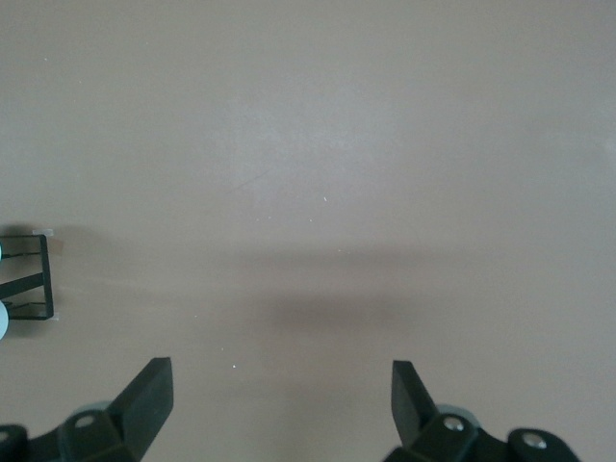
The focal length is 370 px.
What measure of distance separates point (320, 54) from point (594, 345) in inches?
23.91

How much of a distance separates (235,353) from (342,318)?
178 mm

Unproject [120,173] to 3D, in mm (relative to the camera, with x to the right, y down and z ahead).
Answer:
(-282, -88, 552)

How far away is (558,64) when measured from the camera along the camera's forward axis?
523 mm

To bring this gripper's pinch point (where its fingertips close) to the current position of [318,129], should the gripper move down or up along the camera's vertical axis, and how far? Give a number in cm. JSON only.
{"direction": "up", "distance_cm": 20.9}

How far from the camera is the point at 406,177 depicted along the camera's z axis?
1.794 feet

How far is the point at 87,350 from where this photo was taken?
58.8cm

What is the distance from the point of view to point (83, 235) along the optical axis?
0.56m

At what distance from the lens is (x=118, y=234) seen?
563mm

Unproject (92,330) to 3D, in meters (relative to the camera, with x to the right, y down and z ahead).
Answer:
(-0.344, 0.155, 0.584)

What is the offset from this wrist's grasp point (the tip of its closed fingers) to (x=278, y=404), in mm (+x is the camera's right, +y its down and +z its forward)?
(-40, 217, 432)

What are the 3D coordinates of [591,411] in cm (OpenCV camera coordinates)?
(44.8, 28.5, 58.9)

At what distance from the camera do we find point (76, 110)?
540 mm

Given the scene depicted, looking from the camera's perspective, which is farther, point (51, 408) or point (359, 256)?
point (51, 408)

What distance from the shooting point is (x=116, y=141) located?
545mm

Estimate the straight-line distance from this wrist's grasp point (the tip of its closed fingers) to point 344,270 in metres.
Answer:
0.41

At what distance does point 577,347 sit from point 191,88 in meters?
0.71

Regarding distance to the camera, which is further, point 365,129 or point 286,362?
point 286,362

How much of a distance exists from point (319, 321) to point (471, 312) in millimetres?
235

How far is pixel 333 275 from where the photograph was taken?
567 mm

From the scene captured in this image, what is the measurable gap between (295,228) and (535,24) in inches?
17.48

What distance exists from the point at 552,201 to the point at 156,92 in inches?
23.77

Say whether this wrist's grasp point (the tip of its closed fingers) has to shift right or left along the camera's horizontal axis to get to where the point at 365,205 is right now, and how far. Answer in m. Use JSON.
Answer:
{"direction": "right", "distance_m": 0.092}

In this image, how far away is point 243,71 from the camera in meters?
0.53
